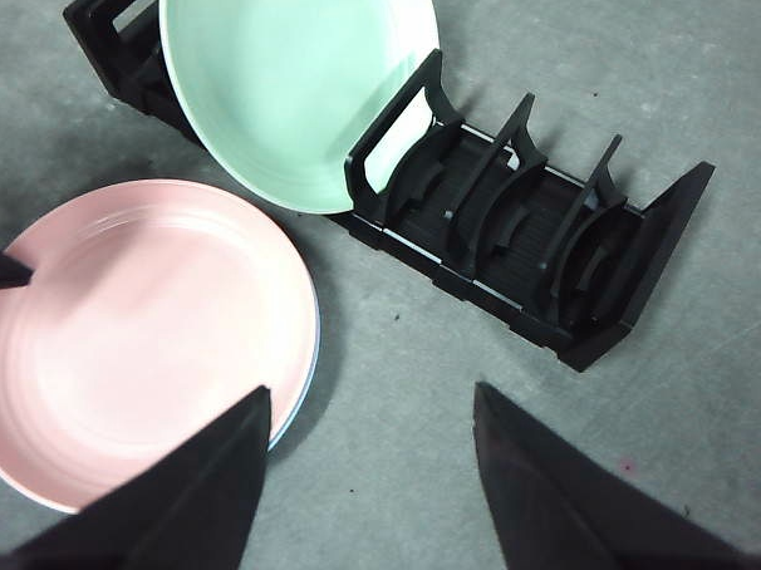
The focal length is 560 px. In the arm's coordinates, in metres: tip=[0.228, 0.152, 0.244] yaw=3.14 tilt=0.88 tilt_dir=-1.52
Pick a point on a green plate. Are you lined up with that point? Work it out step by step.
Green plate: at (288, 58)
Where the gripper would land, going straight down: (391, 514)
Gap right in the picture ≈ -0.061 m
Gap up in the picture ≈ 0.255 m
Picture right, in the arm's axes = (cos(yaw), sin(yaw)) = (cos(3.14), sin(3.14)) = (-1.000, 0.002)
Picture up, in the arm's axes = (-sin(yaw), cos(yaw)) = (-0.002, -1.000)
Move = gap right × picture right + gap up × picture up = -0.061 × (-1.000, 0.002) + 0.255 × (-0.002, -1.000) = (0.060, -0.255) m
New position = tip + move = (0.228, 0.152) + (0.060, -0.255) = (0.288, -0.103) m
Length of the move = √(0.060² + (-0.255)²) = 0.262 m
Lined up (within 0.02 m)? 0.262 ≥ 0.02, so no
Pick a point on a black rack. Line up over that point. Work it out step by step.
Black rack: at (550, 250)
Where the gripper would land, going straight down: (391, 514)
Gap right in the picture ≈ 0.087 m
Gap up in the picture ≈ 0.122 m
Picture right, in the arm's axes = (cos(yaw), sin(yaw)) = (cos(3.14), sin(3.14)) = (-1.000, 0.002)
Picture up, in the arm's axes = (-sin(yaw), cos(yaw)) = (-0.002, -1.000)
Move = gap right × picture right + gap up × picture up = 0.087 × (-1.000, 0.002) + 0.122 × (-0.002, -1.000) = (-0.087, -0.122) m
New position = tip + move = (0.228, 0.152) + (-0.087, -0.122) = (0.141, 0.030) m
Length of the move = √((-0.087)² + (-0.122)²) = 0.150 m
Already lined up (within 0.02 m)? 0.150 ≥ 0.02, so no
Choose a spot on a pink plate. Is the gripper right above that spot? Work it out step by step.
Pink plate: at (167, 303)
Where the gripper would land, going straight down: (391, 514)
Gap right in the picture ≈ -0.143 m
Gap up in the picture ≈ 0.123 m
Picture right, in the arm's axes = (cos(yaw), sin(yaw)) = (cos(3.14), sin(3.14)) = (-1.000, 0.002)
Picture up, in the arm's axes = (-sin(yaw), cos(yaw)) = (-0.002, -1.000)
Move = gap right × picture right + gap up × picture up = -0.143 × (-1.000, 0.002) + 0.123 × (-0.002, -1.000) = (0.143, -0.123) m
New position = tip + move = (0.228, 0.152) + (0.143, -0.123) = (0.371, 0.029) m
Length of the move = √(0.143² + (-0.123)²) = 0.189 m
Lined up (within 0.02 m)? 0.189 ≥ 0.02, so no
